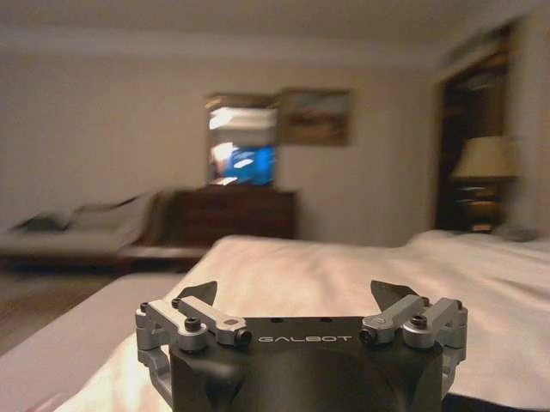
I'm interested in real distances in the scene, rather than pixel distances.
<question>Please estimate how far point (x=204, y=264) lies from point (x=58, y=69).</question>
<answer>3.36 m</answer>
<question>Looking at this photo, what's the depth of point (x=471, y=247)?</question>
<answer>1.36 m</answer>
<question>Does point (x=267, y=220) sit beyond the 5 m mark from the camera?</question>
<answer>no</answer>
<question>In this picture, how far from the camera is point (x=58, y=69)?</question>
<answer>3.43 m</answer>
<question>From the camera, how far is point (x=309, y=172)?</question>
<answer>3.72 m</answer>
